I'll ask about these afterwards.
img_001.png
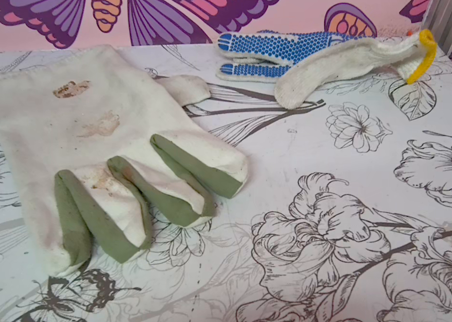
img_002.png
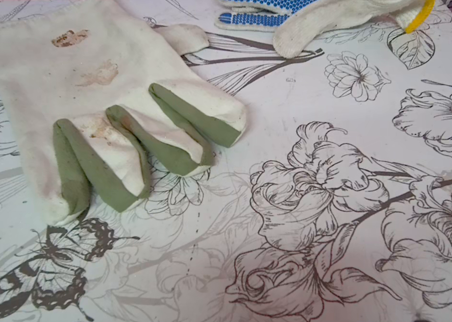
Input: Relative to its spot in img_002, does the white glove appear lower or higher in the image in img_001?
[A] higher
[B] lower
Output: [B]
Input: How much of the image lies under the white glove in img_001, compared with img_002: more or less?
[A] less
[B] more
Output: [A]
